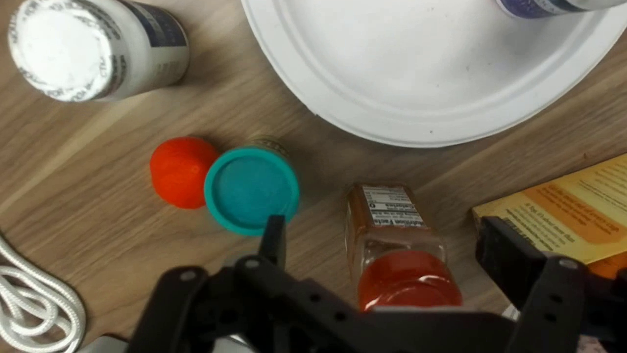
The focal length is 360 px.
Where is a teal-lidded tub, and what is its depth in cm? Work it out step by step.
Location: (252, 189)
Opposite edges: (208, 210), (293, 170)
Apparent size = sqrt((293 - 208)**2 + (210 - 170)**2) = 94 px
Physical size ~ 5.1 cm
Distance = focal length * physical size / apparent size = 360 * 5.1 / 94 = 19.5 cm
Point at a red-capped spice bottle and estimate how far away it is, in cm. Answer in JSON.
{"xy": [392, 230], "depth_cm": 17.7}
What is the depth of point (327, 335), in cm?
7.9
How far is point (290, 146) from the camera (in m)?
0.24
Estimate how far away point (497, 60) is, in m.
0.21
